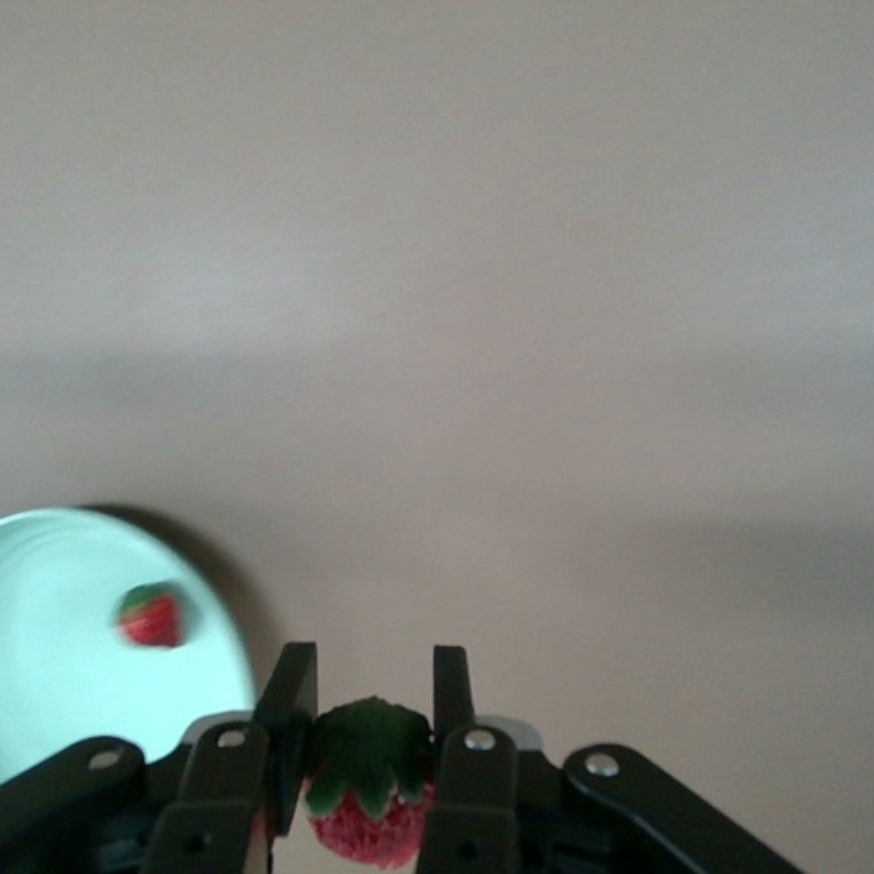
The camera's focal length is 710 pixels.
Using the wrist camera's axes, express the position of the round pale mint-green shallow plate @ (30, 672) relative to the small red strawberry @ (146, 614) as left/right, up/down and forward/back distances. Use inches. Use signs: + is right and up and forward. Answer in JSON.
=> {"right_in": -3.4, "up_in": -1.8, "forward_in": 2.0}
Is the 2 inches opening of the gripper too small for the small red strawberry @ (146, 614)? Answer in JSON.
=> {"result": false}
